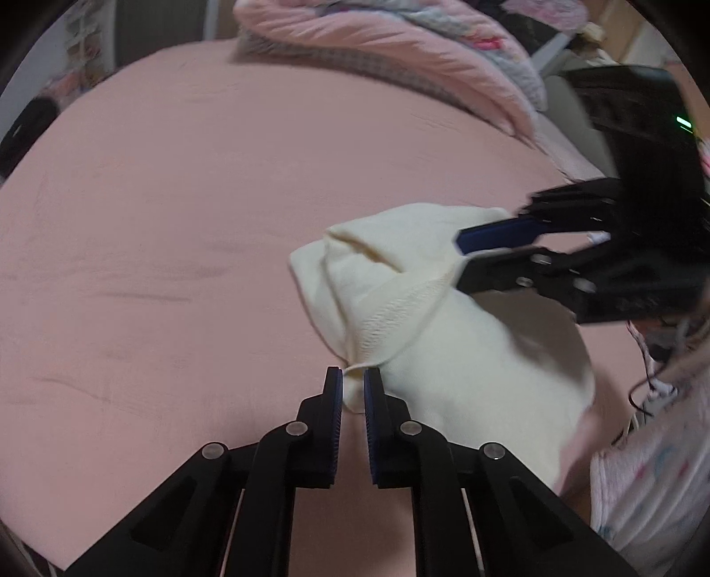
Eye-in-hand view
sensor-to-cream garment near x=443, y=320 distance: 6.6 inches.
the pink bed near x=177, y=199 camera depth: 8.2 inches.
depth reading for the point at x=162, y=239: 7.3 inches.
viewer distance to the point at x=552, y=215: 5.4 inches.
